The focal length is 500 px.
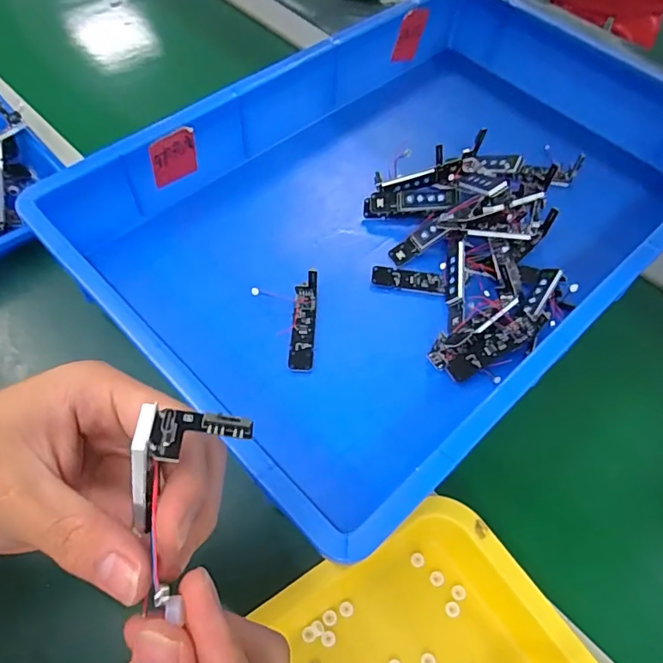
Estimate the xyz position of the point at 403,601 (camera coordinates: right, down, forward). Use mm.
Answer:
(46, 175, 311)

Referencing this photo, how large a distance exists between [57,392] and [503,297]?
1.148 ft

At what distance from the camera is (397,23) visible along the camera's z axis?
0.581 m

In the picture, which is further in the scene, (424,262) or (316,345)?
(424,262)

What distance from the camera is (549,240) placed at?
0.497 meters

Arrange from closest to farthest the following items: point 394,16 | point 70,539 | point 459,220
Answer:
point 70,539, point 459,220, point 394,16

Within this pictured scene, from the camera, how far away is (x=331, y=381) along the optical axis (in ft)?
1.303

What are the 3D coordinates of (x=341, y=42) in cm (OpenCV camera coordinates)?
(0.9, -28.6, 53.8)

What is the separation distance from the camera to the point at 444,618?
0.305 metres

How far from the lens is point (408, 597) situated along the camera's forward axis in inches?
12.29

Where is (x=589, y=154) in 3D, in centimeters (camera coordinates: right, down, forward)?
(27.3, -18.4, 56.7)

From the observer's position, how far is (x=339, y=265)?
453mm

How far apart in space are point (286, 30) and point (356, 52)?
0.239 meters

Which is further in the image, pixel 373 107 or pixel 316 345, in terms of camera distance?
pixel 373 107

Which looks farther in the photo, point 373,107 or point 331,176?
point 373,107

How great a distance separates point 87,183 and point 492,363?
0.355 metres

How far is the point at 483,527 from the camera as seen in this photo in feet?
1.024

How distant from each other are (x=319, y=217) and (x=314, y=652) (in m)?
0.365

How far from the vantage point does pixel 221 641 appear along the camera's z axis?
0.134 meters

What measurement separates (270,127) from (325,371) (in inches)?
10.73

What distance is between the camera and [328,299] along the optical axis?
1.423 ft

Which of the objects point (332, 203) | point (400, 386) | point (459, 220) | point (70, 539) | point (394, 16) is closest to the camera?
point (70, 539)

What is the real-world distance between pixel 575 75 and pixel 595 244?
8.72 inches
